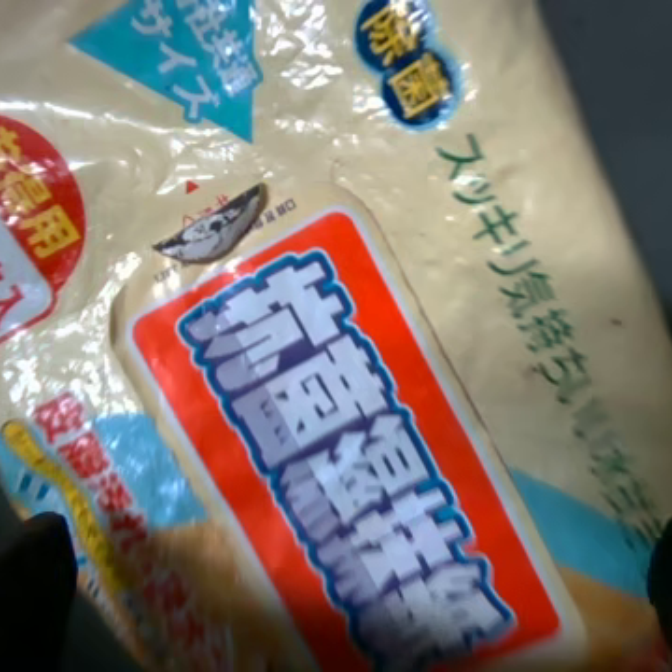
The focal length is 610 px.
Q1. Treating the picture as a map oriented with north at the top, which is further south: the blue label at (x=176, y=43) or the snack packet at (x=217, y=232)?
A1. the snack packet

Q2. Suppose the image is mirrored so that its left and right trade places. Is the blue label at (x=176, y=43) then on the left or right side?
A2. right

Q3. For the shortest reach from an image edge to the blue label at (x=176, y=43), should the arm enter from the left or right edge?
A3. left

